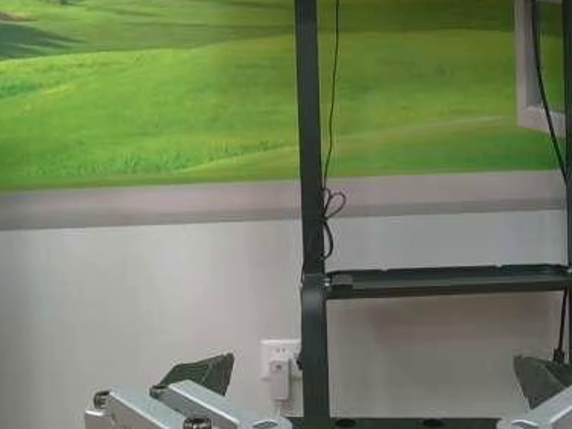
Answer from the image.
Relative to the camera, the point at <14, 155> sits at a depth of 1.35 meters.
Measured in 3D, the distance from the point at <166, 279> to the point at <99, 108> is 0.39 meters.
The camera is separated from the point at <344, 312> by 1.27 meters.
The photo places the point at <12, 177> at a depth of 1.35 meters.
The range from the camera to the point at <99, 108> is 1.32 meters.
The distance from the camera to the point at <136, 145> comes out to 1.32 meters.
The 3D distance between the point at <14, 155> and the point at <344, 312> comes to 0.79 meters.
